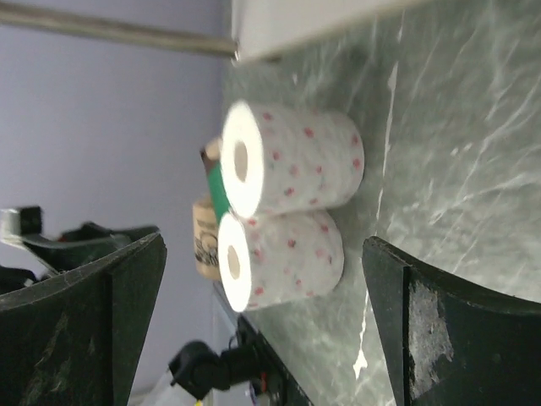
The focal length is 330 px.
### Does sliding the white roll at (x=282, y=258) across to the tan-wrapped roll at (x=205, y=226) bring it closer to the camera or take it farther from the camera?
farther

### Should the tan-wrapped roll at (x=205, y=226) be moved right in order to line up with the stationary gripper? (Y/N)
Y

